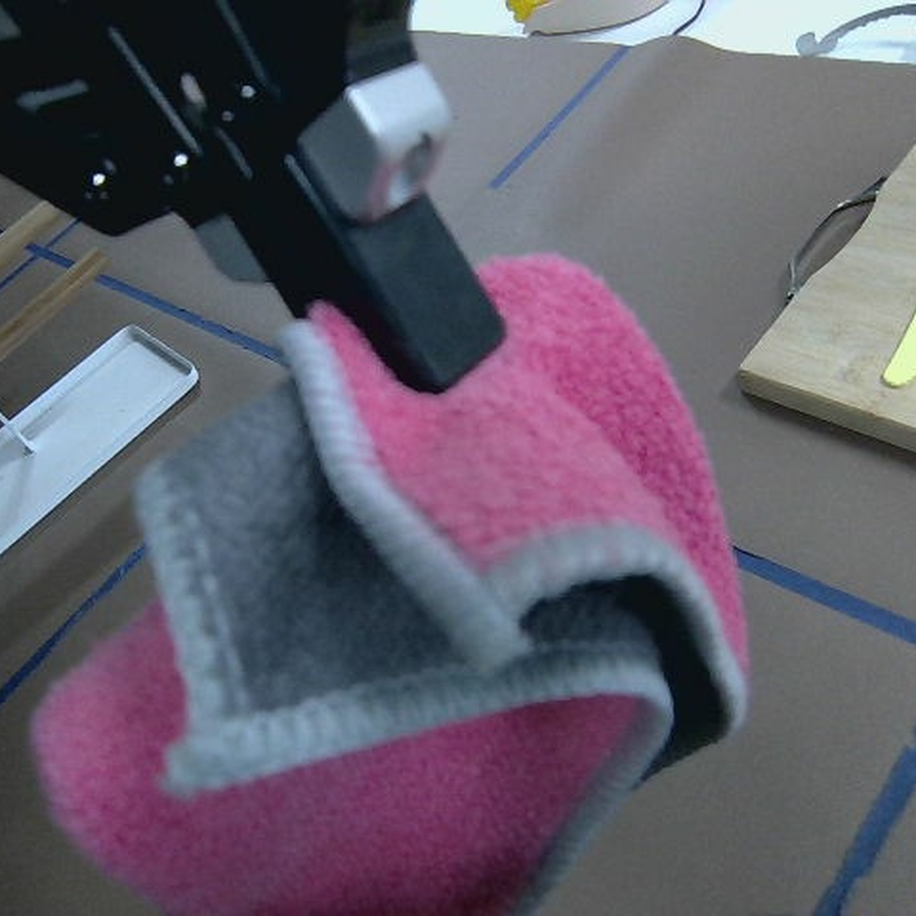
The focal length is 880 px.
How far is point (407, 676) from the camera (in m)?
0.107
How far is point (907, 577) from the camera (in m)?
0.380
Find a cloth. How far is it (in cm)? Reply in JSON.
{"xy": [449, 615], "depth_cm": 10.0}
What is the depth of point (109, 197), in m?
0.157
